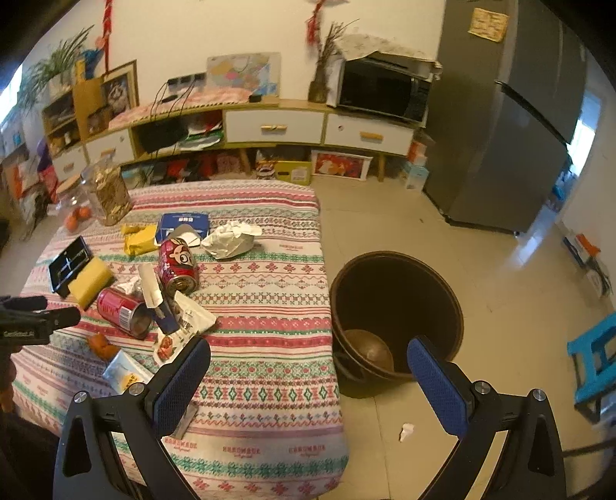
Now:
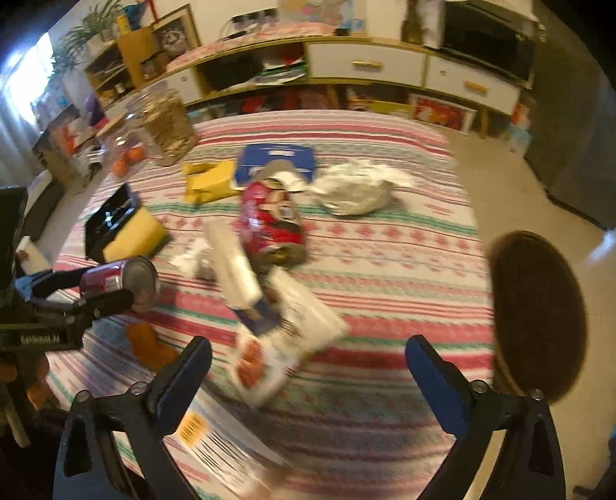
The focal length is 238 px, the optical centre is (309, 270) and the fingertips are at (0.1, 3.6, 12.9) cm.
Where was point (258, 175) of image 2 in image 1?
[170, 236]
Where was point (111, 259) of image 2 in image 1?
[74, 292]
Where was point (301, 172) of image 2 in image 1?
[197, 232]
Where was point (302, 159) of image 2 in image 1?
[199, 223]
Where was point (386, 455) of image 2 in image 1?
[253, 404]
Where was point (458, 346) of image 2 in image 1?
[299, 332]
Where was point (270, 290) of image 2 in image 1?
[176, 306]
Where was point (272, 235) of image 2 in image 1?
[174, 272]
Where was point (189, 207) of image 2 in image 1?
[127, 257]
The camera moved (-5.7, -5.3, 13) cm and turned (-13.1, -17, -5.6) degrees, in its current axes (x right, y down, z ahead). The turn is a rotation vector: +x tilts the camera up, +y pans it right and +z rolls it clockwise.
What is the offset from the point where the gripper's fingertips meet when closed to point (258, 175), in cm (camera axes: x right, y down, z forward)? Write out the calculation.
Same point in image 1: (170, 236)
Lens distortion: too large to triangulate
Depth by eye ≈ 25.1 cm
Right of the camera ≈ -5.8 cm
Down from the camera ≈ -10.8 cm
From the fingertips = (right, down, depth) − fingertips = (-5.8, -10.8, 25.1) − (0.1, 3.6, 12.9) = (-5.9, -14.4, 12.2) cm
Between the fingers? no
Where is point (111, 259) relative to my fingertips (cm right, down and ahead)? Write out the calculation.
Same point in image 1: (74, 292)
Lens distortion: too large to triangulate
Depth by eye ≈ 21.1 cm
Right of the camera ≈ -23.7 cm
Down from the camera ≈ -1.4 cm
From the fingertips = (right, down, depth) − fingertips = (-23.7, -1.4, 21.1) − (0.1, 3.6, 12.9) = (-23.8, -5.0, 8.2) cm
Between the fingers? no
